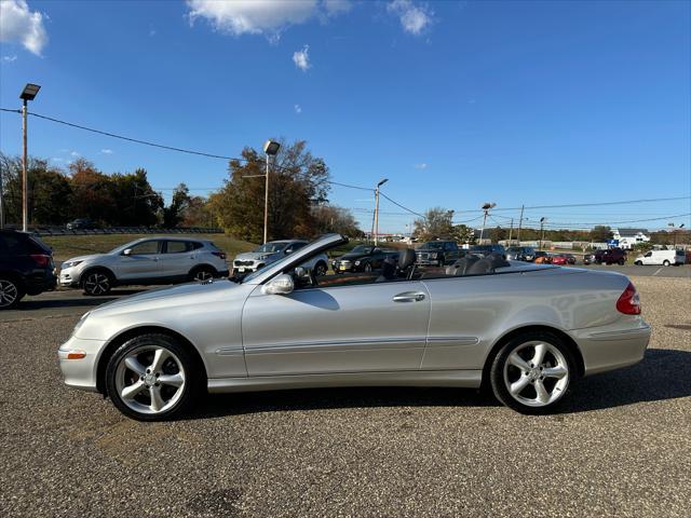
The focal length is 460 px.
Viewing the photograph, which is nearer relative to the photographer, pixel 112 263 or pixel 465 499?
pixel 465 499

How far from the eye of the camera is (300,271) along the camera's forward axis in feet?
12.7

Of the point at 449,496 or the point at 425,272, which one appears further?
the point at 425,272

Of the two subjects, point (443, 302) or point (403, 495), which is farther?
point (443, 302)

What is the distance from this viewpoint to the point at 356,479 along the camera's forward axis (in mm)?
2584

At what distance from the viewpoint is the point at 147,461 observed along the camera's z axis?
2793 mm

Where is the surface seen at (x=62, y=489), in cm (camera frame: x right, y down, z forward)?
(-154, 125, 247)

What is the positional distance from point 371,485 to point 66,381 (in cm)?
243

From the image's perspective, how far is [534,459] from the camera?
2828 mm

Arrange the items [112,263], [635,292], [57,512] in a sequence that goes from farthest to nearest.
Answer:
[112,263] → [635,292] → [57,512]

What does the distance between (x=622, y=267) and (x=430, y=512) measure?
4473cm

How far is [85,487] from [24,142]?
17.8 metres

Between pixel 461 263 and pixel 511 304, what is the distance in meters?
0.63

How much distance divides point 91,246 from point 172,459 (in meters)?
35.8

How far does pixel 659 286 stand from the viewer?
43.7 ft

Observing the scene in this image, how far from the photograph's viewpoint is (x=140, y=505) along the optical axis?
234cm

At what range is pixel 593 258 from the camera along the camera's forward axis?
4691 centimetres

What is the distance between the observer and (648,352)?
18.0 feet

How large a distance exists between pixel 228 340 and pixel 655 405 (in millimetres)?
3504

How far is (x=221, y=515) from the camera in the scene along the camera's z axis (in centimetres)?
226

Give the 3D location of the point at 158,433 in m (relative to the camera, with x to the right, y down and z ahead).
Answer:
(-1.31, 1.22, 3.18)

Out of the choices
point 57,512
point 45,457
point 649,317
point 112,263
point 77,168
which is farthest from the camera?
point 77,168

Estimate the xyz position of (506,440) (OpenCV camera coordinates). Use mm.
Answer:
(1091, 1230, 3078)
